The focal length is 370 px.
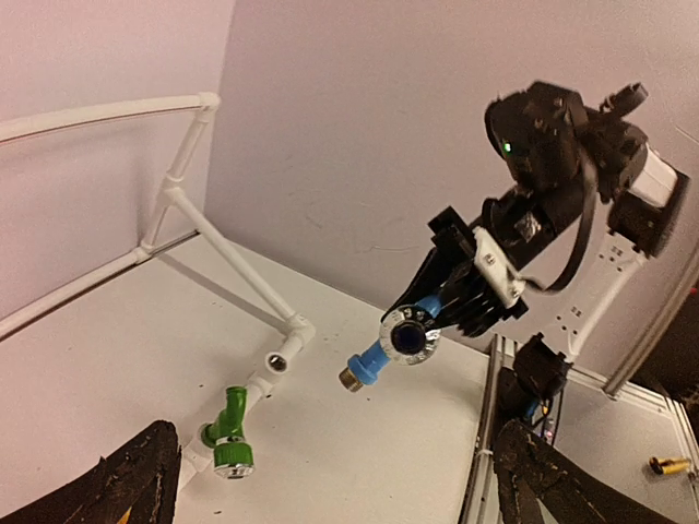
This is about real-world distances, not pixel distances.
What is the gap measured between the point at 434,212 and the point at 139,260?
60.2 cm

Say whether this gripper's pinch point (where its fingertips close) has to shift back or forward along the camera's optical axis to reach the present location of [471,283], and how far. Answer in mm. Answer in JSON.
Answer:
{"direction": "forward", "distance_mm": 101}

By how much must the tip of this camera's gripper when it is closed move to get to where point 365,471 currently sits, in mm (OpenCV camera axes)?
(33, 227, 333)

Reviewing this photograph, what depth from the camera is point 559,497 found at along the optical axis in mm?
58

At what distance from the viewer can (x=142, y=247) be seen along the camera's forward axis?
71.6cm

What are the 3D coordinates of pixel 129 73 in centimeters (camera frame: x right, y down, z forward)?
(-37.2, -32.1, 53.1)

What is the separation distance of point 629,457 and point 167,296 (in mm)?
925

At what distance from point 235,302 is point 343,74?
0.475 m

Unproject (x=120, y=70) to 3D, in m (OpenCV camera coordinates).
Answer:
(-0.379, -0.320, 0.511)

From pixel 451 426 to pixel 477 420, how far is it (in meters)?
0.055

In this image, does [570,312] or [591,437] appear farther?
[591,437]

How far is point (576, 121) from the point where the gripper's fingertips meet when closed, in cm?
25.8

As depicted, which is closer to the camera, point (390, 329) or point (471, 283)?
point (471, 283)

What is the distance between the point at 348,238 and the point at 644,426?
0.783 metres

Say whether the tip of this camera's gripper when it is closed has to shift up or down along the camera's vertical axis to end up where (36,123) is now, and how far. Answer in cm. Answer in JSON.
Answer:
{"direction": "up", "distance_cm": 18.8}

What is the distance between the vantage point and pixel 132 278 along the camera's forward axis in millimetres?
647

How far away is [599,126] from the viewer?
0.247 metres

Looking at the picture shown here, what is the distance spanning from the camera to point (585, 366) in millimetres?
667

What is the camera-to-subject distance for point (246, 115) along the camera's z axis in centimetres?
76.2

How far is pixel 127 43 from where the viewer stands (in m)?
0.495

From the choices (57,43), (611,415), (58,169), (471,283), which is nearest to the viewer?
(471,283)

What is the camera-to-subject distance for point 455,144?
61.5 centimetres

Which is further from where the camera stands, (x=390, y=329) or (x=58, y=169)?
(x=58, y=169)

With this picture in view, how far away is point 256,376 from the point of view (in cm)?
48.9

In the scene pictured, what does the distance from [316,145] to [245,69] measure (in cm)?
24.2

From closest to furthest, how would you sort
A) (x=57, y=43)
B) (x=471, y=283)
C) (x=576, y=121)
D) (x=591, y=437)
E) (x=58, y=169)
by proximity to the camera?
(x=471, y=283), (x=576, y=121), (x=57, y=43), (x=58, y=169), (x=591, y=437)

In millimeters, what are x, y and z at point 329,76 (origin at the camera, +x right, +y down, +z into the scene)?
(-20, -343, 659)
